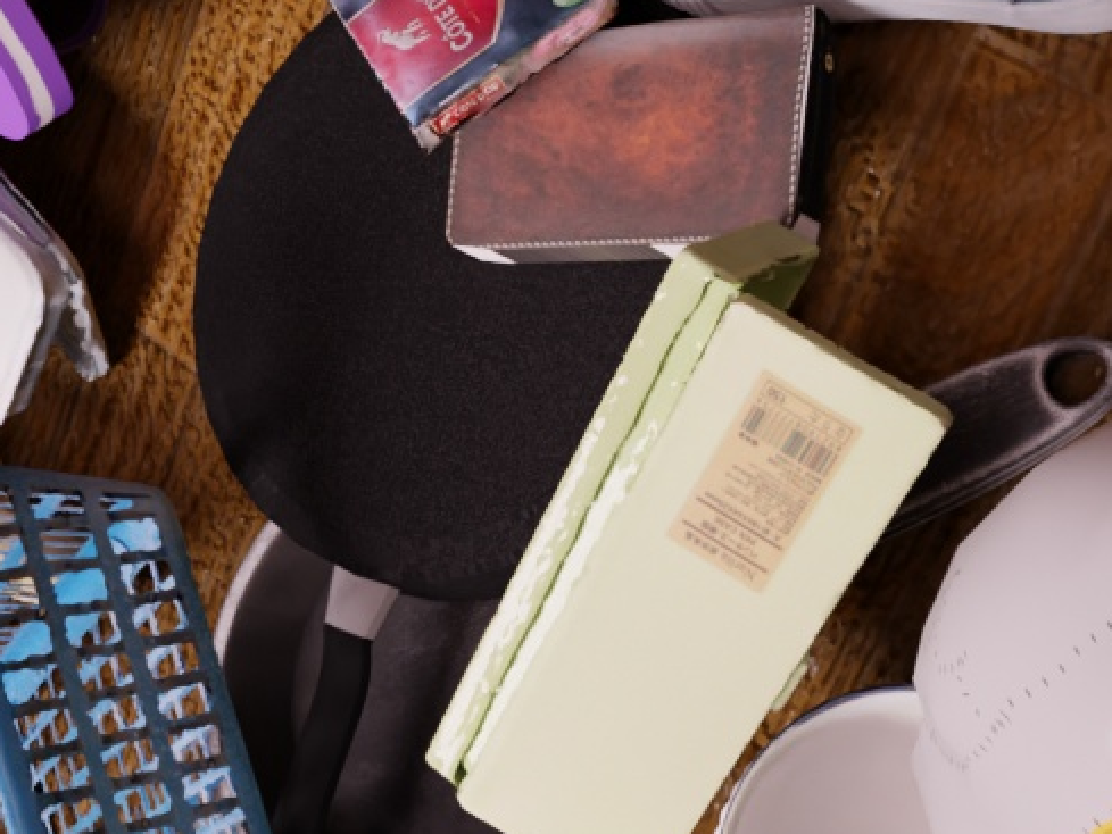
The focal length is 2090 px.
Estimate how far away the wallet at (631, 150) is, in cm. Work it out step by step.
Opposite edges: (450, 163), (809, 119)
Real size: about 11.1 cm
Apparent size = sqrt((809 - 450)^2 + (163 - 119)^2) = 362 px
Distance from the camera = focal length * real size / apparent size = 2090 * 11.1 / 362 = 64.1 cm
